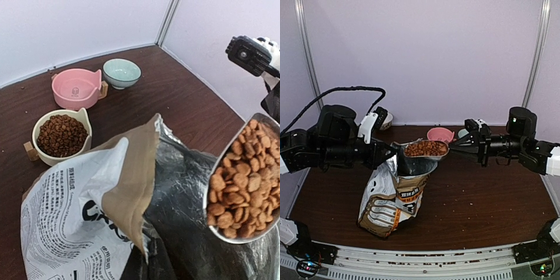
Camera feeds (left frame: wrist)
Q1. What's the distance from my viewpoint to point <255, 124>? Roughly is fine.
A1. Looks like 12 cm.

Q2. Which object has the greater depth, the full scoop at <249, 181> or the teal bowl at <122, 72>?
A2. The teal bowl is further.

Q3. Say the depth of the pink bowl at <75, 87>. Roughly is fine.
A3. Estimated at 50 cm.

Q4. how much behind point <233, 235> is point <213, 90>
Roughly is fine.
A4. Just about 66 cm.

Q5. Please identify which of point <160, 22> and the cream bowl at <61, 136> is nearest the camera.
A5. The closer one is the cream bowl at <61, 136>.

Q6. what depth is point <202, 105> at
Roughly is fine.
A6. Depth: 63 cm.

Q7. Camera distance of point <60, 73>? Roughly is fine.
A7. 47 cm, roughly.

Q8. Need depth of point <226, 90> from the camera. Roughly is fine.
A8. 72 cm or so.

